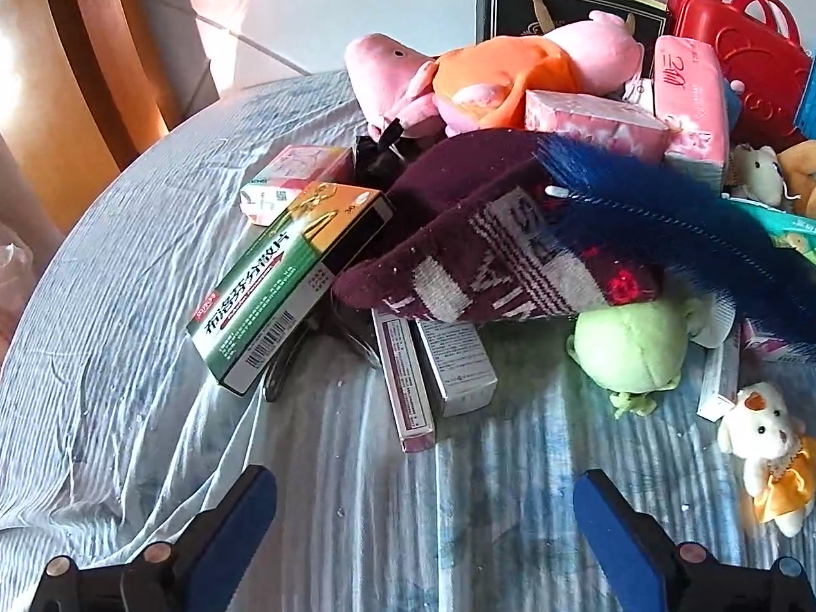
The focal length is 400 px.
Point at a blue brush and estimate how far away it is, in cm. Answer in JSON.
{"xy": [642, 211], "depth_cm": 16.4}
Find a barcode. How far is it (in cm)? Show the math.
Position in the image: (270, 336)
Endpoints: (249, 365), (290, 312)
Size in pixels = sqrt((290 - 249)**2 + (365 - 312)**2) = 67 px
Real size ~ 3.7 cm
Distance = focal length * real size / size in pixels = 400 * 3.7 / 67 = 22.1 cm
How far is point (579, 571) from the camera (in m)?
0.176
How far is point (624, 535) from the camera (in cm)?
8.0
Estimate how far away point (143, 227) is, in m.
0.346
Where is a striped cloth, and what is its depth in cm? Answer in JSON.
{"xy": [420, 606], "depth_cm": 17.2}
